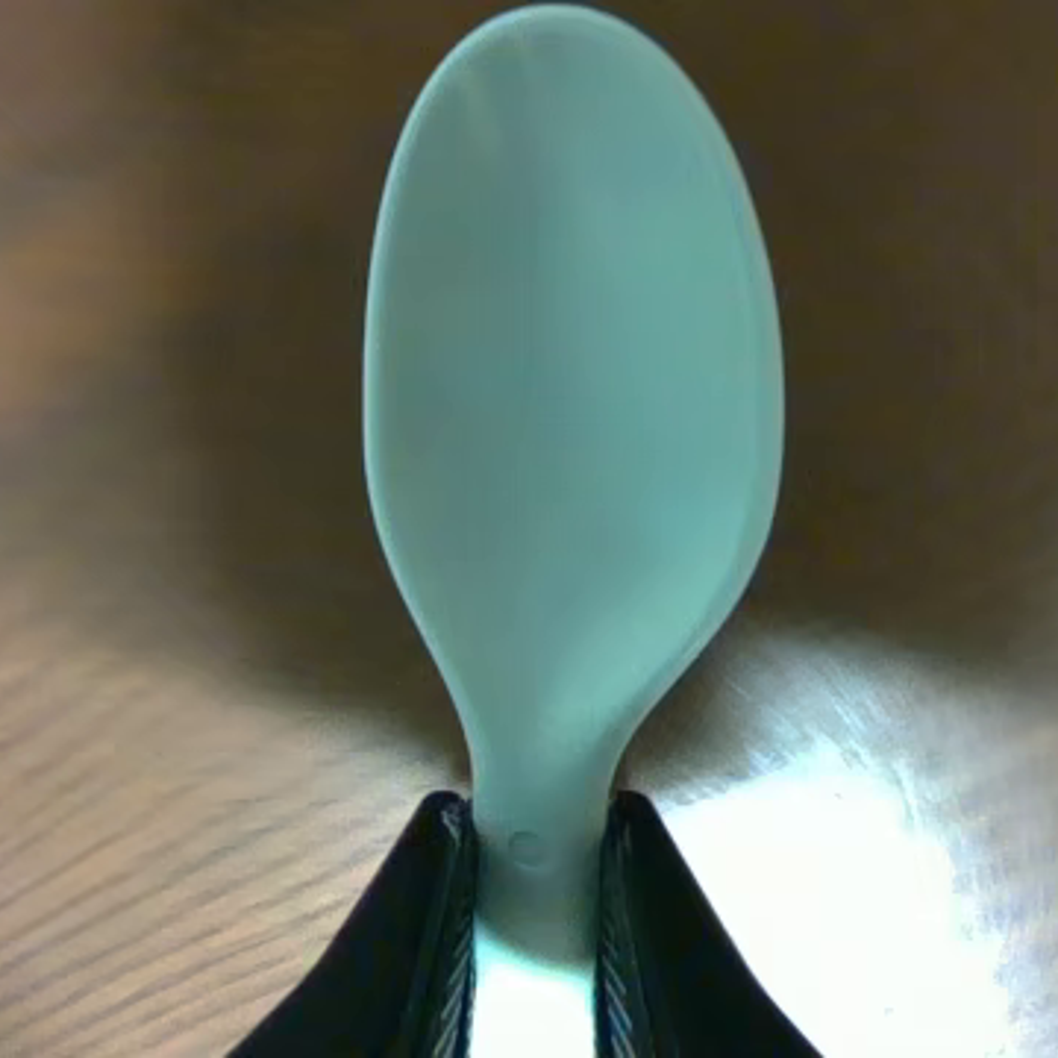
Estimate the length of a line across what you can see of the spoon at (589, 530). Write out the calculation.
Real size ≈ 3.7 cm
Edges: (380, 530), (765, 530)
Size in pixels = 765 - 380 = 385 px
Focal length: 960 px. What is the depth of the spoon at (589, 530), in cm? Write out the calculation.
Depth = focal length * real size / size in pixels = 960 * 3.7 / 385 = 9.2 cm
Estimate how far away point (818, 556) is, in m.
0.09
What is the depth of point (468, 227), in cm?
8.3
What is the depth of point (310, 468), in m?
0.10
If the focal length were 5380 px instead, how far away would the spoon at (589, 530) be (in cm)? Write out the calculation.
Depth = focal length * real size / size in pixels = 5380 * 3.7 / 385 = 51.7 cm
